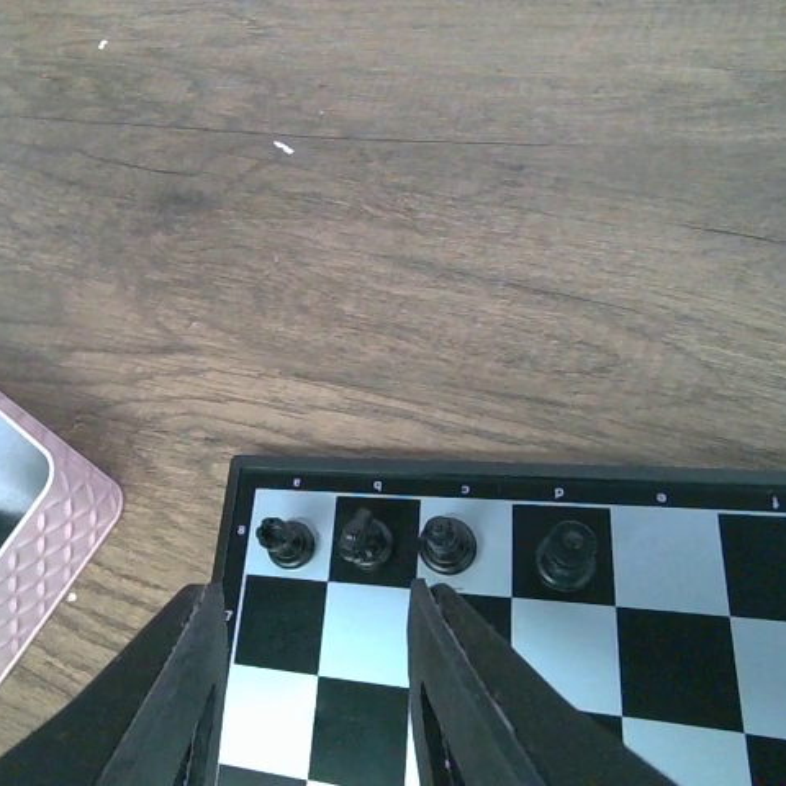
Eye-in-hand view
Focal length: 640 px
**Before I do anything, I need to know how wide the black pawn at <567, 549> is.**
1.8 centimeters

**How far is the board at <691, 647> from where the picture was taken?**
19.1 centimeters

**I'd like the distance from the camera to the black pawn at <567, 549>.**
20.6 centimeters

